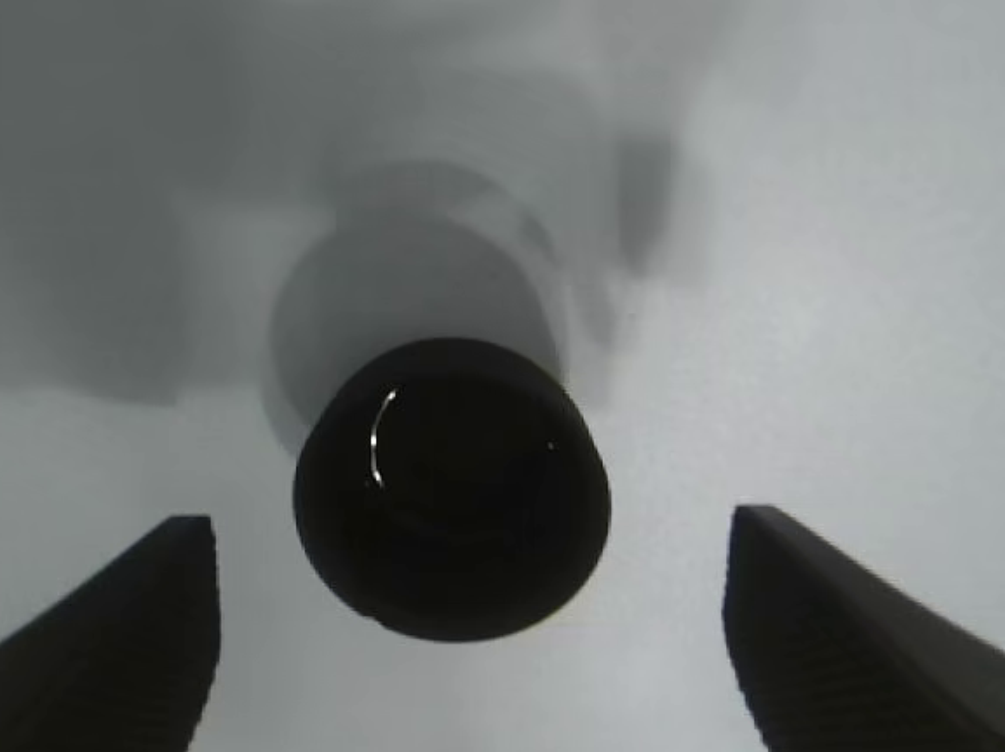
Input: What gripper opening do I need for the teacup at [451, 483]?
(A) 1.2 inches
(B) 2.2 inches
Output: B
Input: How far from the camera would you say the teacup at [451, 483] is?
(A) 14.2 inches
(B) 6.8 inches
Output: B
